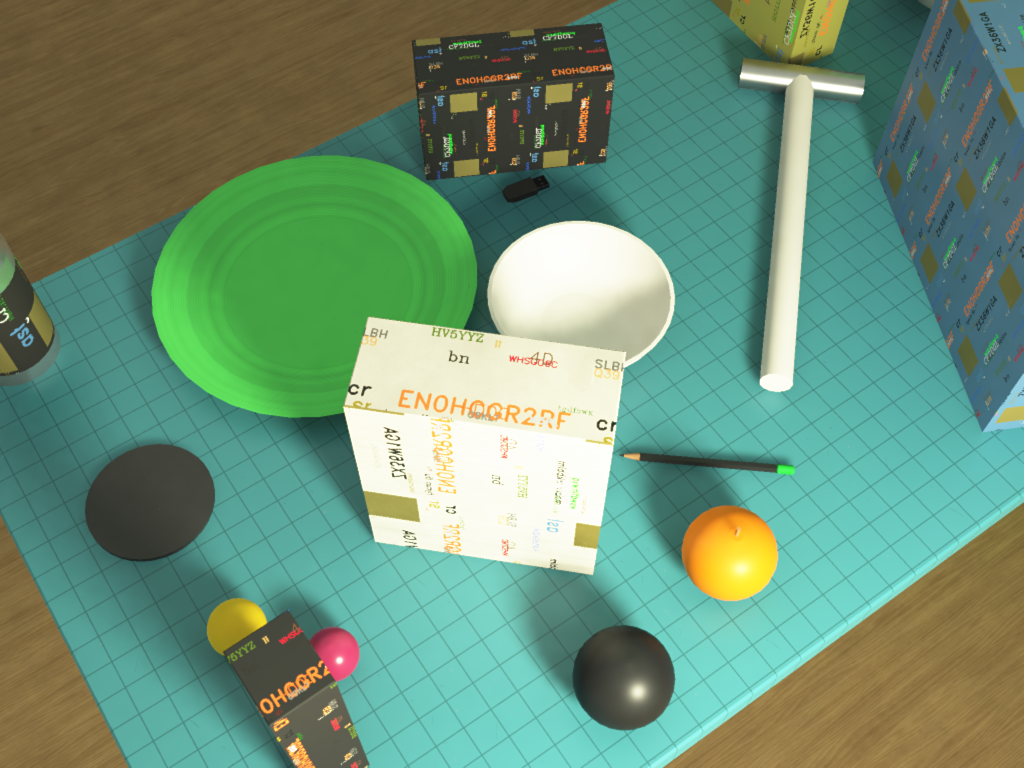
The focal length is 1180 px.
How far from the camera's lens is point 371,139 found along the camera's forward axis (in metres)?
1.06

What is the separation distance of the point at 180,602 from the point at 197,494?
0.270 ft

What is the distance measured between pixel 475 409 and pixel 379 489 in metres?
0.12

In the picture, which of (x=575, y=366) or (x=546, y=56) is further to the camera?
(x=546, y=56)

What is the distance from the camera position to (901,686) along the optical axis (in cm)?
176.7

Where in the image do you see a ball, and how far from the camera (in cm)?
(623, 677), 74.0 cm

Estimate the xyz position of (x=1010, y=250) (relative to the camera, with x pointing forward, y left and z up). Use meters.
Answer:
(0.830, -0.349, 0.093)

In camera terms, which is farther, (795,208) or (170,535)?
(795,208)

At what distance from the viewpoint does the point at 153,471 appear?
0.88 meters

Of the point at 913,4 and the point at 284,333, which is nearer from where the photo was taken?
the point at 284,333

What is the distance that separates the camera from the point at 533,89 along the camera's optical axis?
3.149ft

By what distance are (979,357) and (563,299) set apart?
1.059 feet

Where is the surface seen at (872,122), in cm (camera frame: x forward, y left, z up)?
(107.4, -32.7, 23.7)

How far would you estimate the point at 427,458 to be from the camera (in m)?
0.73

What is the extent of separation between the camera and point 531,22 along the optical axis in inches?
98.78

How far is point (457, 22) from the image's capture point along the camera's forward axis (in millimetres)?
2509

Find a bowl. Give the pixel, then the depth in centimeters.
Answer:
(582, 289), 97.0 centimeters

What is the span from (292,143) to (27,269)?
550mm

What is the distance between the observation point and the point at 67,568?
847mm
